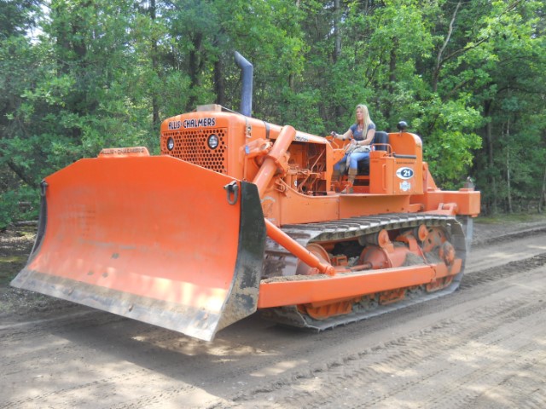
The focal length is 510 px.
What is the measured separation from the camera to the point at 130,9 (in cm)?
867

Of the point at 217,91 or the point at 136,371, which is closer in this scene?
the point at 136,371

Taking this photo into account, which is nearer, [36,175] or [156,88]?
[36,175]

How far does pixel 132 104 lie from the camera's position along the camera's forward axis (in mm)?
8859

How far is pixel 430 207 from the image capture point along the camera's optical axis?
8.25 m

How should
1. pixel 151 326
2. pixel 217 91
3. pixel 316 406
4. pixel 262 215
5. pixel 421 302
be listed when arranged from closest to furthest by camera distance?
1. pixel 316 406
2. pixel 262 215
3. pixel 151 326
4. pixel 421 302
5. pixel 217 91

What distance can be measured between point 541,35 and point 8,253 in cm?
1861

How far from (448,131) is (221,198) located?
11.3 meters

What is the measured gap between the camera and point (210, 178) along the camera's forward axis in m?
4.39

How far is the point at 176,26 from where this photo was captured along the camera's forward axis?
10.4m

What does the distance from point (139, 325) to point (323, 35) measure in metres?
13.4

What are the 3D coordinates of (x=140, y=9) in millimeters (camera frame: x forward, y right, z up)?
(11211, -2913, 4281)

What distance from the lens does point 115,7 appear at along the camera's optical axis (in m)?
7.97

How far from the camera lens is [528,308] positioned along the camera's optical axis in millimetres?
6406

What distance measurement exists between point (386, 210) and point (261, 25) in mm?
5698

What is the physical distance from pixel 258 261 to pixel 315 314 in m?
1.37

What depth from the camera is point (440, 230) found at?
7.57 meters

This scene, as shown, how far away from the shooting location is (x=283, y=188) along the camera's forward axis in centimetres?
565

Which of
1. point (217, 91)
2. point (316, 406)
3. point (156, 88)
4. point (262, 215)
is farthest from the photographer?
point (217, 91)

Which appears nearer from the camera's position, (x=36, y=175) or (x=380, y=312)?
(x=380, y=312)

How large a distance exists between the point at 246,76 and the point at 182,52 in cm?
550

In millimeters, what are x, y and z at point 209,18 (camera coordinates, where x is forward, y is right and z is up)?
(10289, -1281, 3757)

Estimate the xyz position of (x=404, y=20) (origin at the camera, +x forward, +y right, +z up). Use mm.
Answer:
(13578, 3506, 4913)
